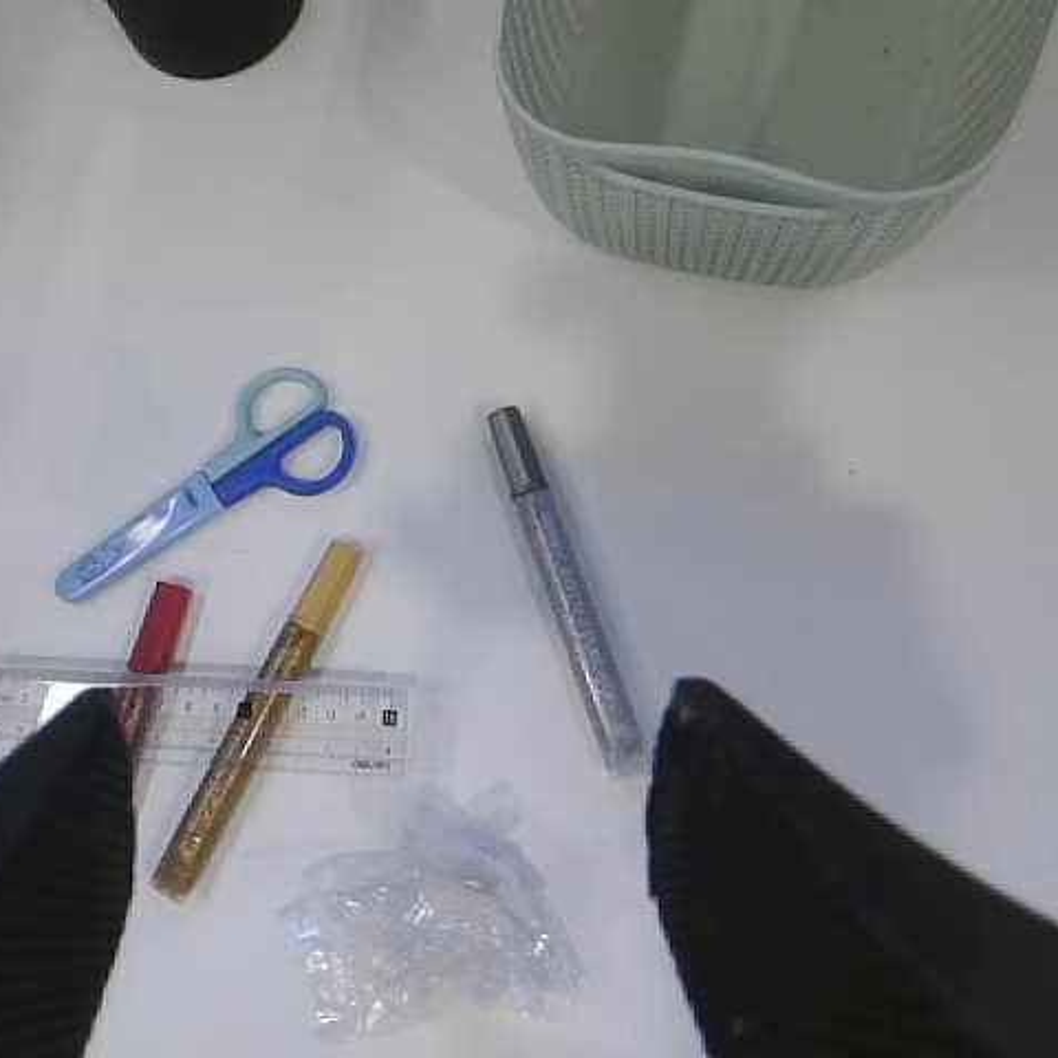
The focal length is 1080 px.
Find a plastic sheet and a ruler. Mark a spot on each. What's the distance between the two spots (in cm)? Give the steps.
Plastic sheet: at (435, 929), depth ≈ 34.9 cm
Ruler: at (181, 710), depth ≈ 37.4 cm
Difference across the image ≈ 10.8 cm
Depth difference = 37.4 − 34.9 = 2.5 cm
Total distance = √(difference across the image² + depth difference²) = √(10.8² + 2.5²) = 11.1 cm
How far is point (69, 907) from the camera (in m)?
0.10
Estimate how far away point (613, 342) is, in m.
0.39
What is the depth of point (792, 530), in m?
0.36
